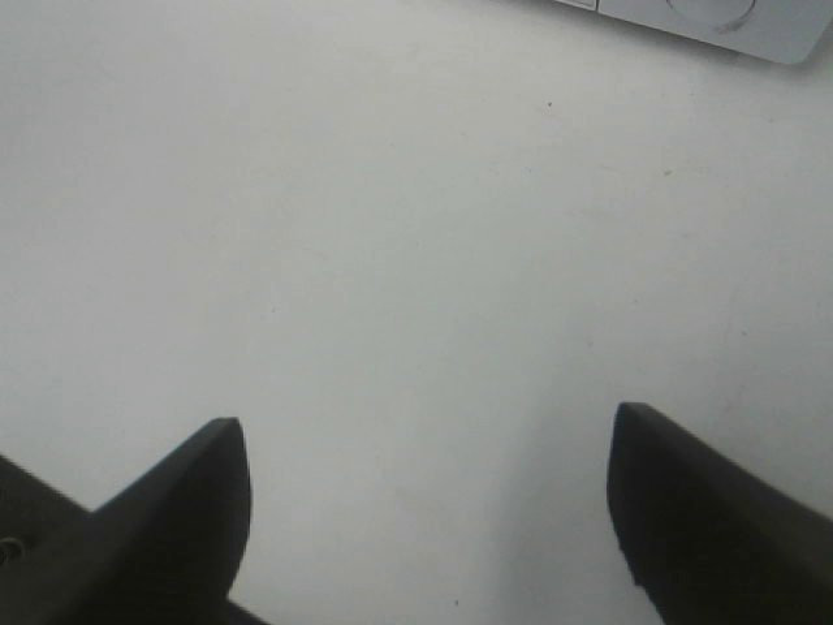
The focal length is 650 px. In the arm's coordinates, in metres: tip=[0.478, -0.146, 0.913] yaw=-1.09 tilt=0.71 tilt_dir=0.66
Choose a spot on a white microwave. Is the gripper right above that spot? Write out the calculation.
White microwave: at (778, 31)
Where the gripper would land: (465, 486)
Gap right in the image ~ 0.132 m
Gap up in the image ~ 0.170 m
Image right, in the arm's axes = (cos(yaw), sin(yaw)) = (cos(-1.09), sin(-1.09)) = (0.462, -0.887)
Image up, in the arm's axes = (-sin(yaw), cos(yaw)) = (0.887, 0.462)
Move = gap right * image right + gap up * image up = 0.132 * (0.462, -0.887) + 0.170 * (0.887, 0.462) = (0.212, -0.039) m
Target = tip + move = (0.478, -0.146) + (0.212, -0.039) = (0.690, -0.185) m
Length of the move = sqrt(0.212**2 + (-0.039)**2) = 0.216 m
Lined up (within 0.02 m)? 0.216 >= 0.02, so no
